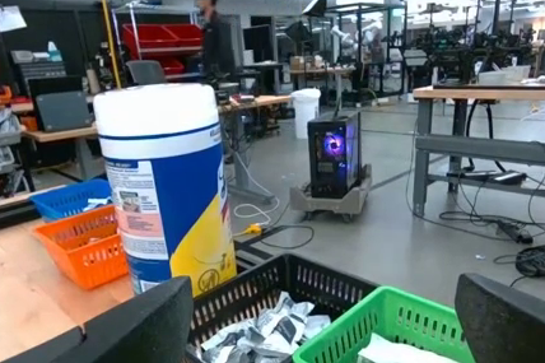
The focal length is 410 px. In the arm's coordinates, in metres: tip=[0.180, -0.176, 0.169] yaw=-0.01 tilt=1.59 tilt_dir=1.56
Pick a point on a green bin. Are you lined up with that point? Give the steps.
Green bin: pixel (406, 319)
Spot straight below the gripper: below the image
Gap right in the image ≈ 0.076 m
Gap up in the image ≈ 0.176 m
Image right, in the arm's axes = (cos(yaw), sin(yaw)) = (cos(-0.01), sin(-0.01)) = (1.000, -0.010)
Image up, in the arm's axes = (-sin(yaw), cos(yaw)) = (0.010, 1.000)
Move = gap right × image right + gap up × image up = 0.076 × (1.000, -0.010) + 0.176 × (0.010, 1.000) = (0.078, 0.175) m
New position = tip + move = (0.180, -0.176) + (0.078, 0.175) = (0.258, -0.001) m
Length of the move = √(0.078² + 0.175²) = 0.192 m
Lined up (within 0.02 m)? 0.192 ≥ 0.02, so no
